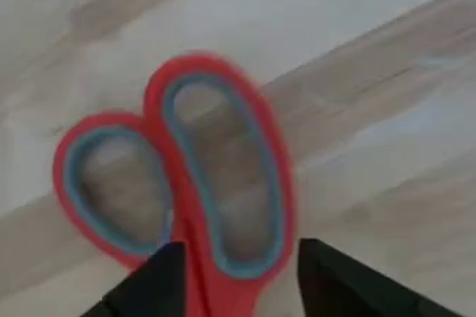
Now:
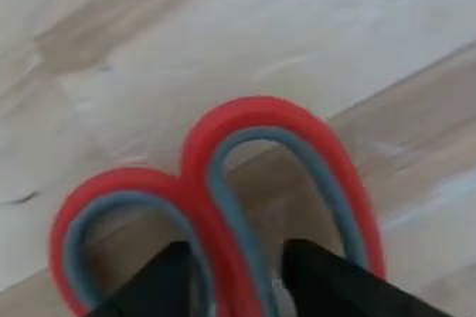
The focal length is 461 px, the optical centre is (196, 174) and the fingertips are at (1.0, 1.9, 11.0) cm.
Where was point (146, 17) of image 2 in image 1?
[145, 2]
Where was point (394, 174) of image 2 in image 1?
[325, 122]
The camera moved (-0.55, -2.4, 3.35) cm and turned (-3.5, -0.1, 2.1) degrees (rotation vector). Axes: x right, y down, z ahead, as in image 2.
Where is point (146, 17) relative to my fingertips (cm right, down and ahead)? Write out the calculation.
In image 1: (145, 2)
Lens distortion: small
Corrected for the turn = (145, 2) rotated by (3.5, 0.1, -2.1) degrees = (138, -29)
Parallax in y = -29 - 17 = -46 px
Pixels from centre = -29 - 174 = -203 px
Depth = (focal length * move down - pixels from centre * move ahead) / parallax = (461 * (-2.4) - (-203) * 3.35) / (-46) = (-1106.4 - (-680.05)) / (-46) = -426.35 / (-46) = 9.3 cm
Right of the camera = (x - centre x) * depth / focal length = (146 - 196) * 9.3 / 461 = -1.0 cm
Down from the camera = (y - centre y) * depth / focal length = (17 - 174) * 9.3 / 461 = -3.2 cm
From the fingertips = (right, down, depth) - fingertips = (-1.0, -3.2, 9.3) - (1.0, 1.9, 11.0) = (-2.0, -5.1, -1.7) cm
Between the fingers? no
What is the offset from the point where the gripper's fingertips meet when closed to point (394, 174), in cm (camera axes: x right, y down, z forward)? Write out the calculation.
In image 1: (325, 122)
Lens distortion: small
Corrected for the turn = (325, 122) rotated by (3.5, 0.1, -2.1) degrees = (325, 88)
Parallax in y = 88 - 174 = -86 px
Pixels from centre = 88 - 174 = -86 px
Depth = (focal length * move down - pixels from centre * move ahead) / parallax = (461 * (-2.4) - (-86) * 3.35) / (-86) = (-1106.4 - (-288.1)) / (-86) = -818.3 / (-86) = 9.5 cm
Right of the camera = (x - centre x) * depth / focal length = (394 - 196) * 9.5 / 461 = 4.1 cm
Down from the camera = (y - centre y) * depth / focal length = (174 - 174) * 9.5 / 461 = 0.0 cm
From the fingertips = (right, down, depth) - fingertips = (4.1, 0.0, 9.5) - (1.0, 1.9, 11.0) = (3.1, -1.9, -1.5) cm
Between the fingers? no
